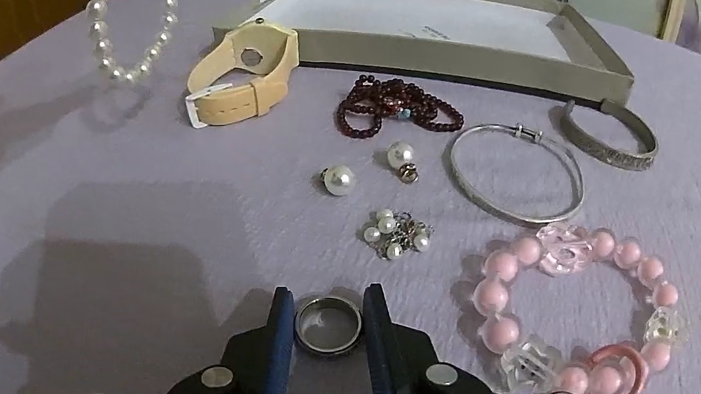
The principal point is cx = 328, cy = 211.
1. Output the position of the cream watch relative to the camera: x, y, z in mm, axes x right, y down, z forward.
(-45, -96, 245)
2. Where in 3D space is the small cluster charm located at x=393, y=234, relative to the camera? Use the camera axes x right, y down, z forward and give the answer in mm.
(24, 14, 150)
